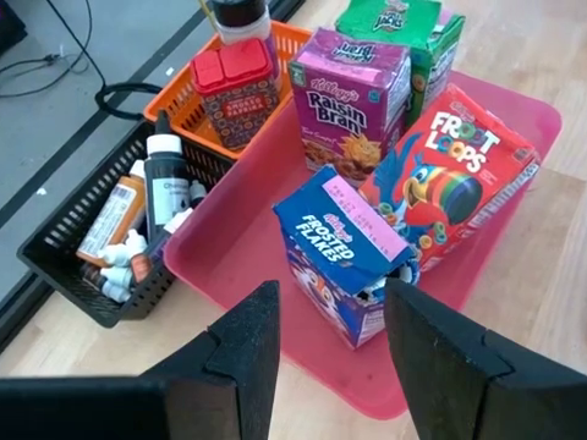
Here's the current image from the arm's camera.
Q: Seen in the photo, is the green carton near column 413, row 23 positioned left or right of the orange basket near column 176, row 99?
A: right
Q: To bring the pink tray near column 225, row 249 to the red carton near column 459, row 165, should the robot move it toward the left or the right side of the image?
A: right
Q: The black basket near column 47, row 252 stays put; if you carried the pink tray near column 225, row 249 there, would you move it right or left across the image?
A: left
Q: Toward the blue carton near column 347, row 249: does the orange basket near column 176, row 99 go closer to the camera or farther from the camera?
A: closer
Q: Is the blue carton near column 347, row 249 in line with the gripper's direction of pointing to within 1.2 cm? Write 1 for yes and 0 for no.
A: 0
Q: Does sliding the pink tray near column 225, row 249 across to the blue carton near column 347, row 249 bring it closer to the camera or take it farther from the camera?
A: closer
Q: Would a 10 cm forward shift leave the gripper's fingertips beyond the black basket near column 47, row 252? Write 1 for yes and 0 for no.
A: 0
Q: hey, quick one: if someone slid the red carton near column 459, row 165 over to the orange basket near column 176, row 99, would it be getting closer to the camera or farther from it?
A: farther
